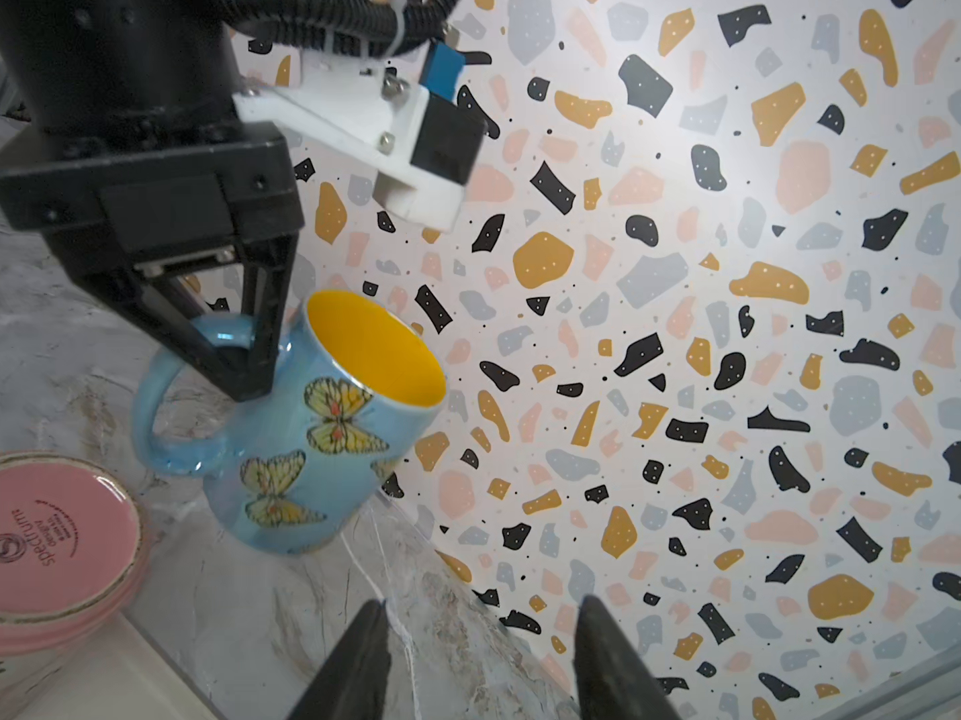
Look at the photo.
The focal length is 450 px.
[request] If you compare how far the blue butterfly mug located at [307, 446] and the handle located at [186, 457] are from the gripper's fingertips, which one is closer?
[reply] the blue butterfly mug
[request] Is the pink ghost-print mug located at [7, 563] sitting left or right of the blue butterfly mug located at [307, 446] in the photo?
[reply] left
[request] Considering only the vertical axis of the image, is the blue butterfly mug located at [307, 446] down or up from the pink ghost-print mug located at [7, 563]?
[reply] up
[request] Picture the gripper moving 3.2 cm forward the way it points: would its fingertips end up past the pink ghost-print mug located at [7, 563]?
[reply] no
